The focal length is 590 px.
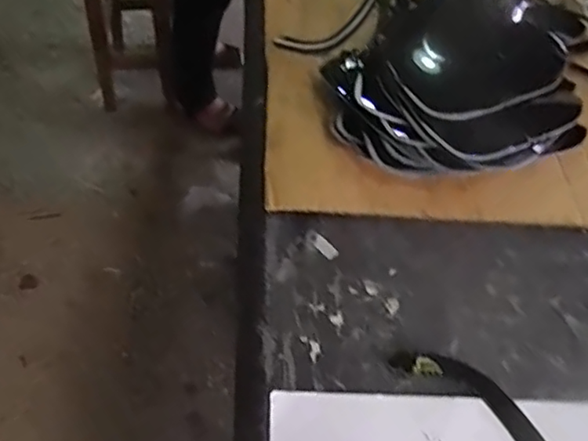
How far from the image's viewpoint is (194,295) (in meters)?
1.37

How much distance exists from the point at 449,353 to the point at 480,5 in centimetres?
39.8

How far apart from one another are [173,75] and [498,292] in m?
1.48

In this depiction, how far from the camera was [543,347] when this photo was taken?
48.1cm

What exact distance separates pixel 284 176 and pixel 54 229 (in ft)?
3.79

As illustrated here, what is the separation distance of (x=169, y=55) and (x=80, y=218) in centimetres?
55.9

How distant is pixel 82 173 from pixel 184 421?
0.81 m

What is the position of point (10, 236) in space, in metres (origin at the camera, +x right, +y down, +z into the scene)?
(-0.741, 0.041, 1.479)

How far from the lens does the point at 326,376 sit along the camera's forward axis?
445mm

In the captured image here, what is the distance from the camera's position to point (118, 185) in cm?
166.5

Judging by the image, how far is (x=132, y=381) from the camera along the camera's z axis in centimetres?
127.1

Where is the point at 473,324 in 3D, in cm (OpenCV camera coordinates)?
(14.0, 8.2, 48.8)

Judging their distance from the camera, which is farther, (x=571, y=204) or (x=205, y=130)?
(x=205, y=130)

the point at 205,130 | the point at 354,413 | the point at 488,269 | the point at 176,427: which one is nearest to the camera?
the point at 354,413

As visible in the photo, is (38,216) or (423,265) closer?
(423,265)

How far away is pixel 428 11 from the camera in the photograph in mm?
676

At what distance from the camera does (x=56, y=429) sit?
3.930ft

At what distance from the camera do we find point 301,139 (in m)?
0.59

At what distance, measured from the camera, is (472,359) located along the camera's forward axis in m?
0.47

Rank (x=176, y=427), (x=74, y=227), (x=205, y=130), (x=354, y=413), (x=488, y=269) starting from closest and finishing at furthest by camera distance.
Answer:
(x=354, y=413), (x=488, y=269), (x=176, y=427), (x=74, y=227), (x=205, y=130)

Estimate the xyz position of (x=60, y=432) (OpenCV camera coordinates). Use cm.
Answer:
(-48.7, 44.1, 119.7)

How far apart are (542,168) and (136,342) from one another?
3.251ft

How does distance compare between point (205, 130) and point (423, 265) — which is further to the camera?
point (205, 130)
